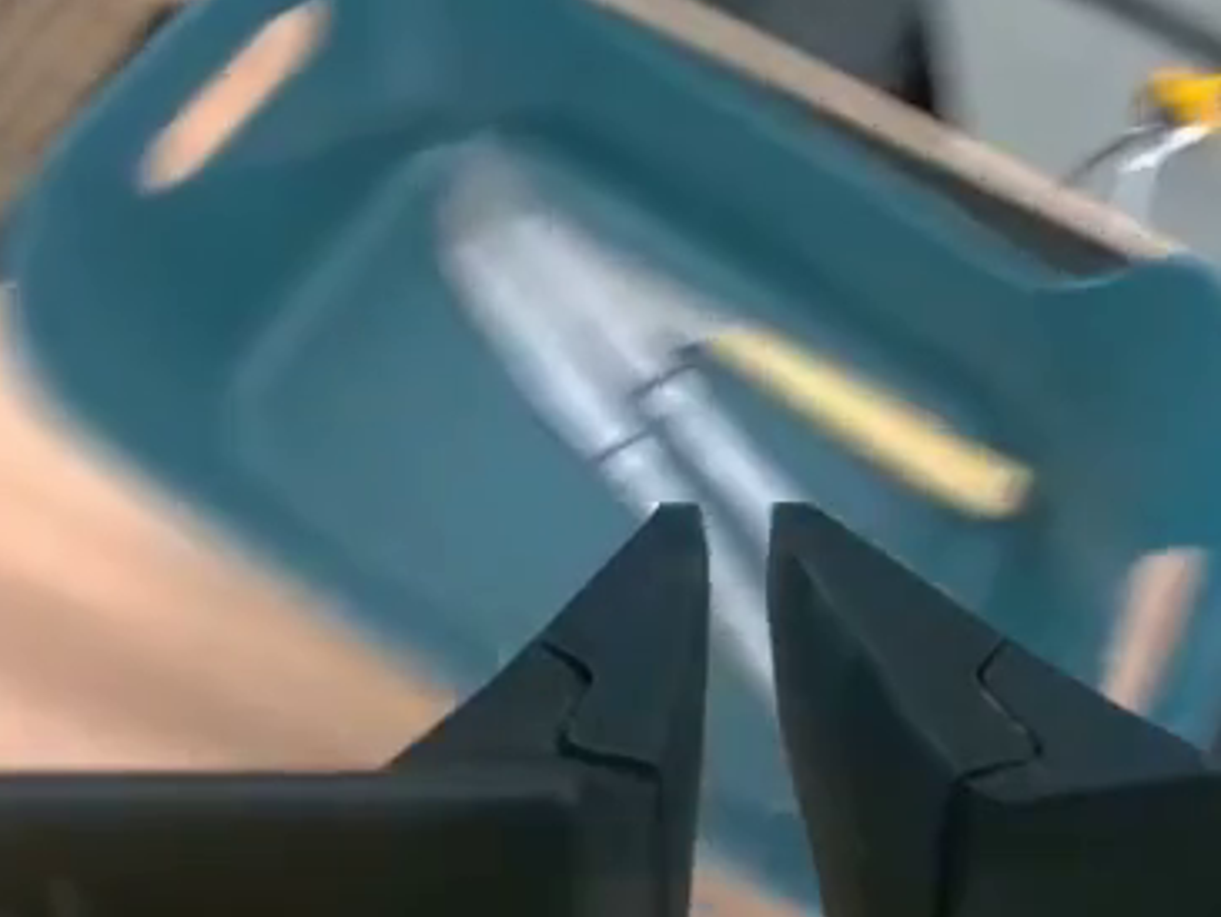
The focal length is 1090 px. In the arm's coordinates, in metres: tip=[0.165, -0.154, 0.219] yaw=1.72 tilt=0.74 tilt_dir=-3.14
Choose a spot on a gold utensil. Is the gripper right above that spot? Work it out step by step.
Gold utensil: pixel (861, 423)
Spot straight below the gripper: (586, 699)
Error right in the picture ≈ 0.089 m
Error up in the picture ≈ 0.088 m
Picture right, in the arm's axes = (cos(yaw), sin(yaw)) = (cos(1.72), sin(1.72)) = (-0.149, 0.989)
Picture up, in the arm's axes = (-sin(yaw), cos(yaw)) = (-0.989, -0.149)
Move = error right × picture right + error up × picture up = 0.089 × (-0.149, 0.989) + 0.088 × (-0.989, -0.149) = (-0.100, 0.075) m
Goal = tip + move = (0.165, -0.154) + (-0.100, 0.075) = (0.065, -0.079) m
Distance to move = √((-0.100)² + 0.075²) = 0.125 m
Lined up (within 0.02 m)? 0.125 ≥ 0.02, so no
